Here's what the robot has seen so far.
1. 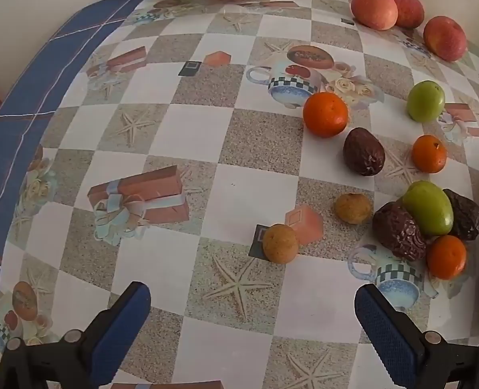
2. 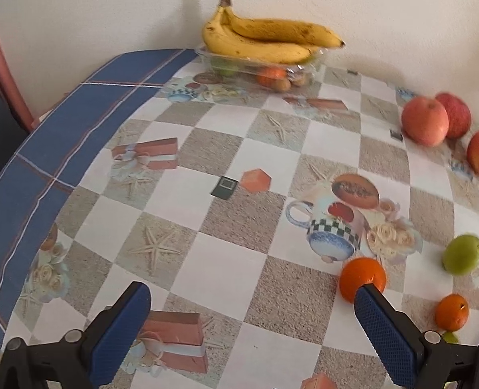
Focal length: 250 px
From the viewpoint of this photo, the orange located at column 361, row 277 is 0.159 m away.
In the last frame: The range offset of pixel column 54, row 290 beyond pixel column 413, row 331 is 0.131 m.
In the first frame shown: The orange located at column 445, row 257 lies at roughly 0.135 m from the camera.
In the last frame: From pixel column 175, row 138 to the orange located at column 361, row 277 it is 0.252 m.
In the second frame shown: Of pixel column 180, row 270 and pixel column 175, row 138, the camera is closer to pixel column 180, row 270.
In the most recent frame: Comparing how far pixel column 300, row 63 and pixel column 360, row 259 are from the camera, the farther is pixel column 300, row 63.
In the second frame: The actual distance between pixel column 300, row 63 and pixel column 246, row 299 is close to 0.299 m.
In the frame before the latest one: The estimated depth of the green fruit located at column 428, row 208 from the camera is 0.147 m.
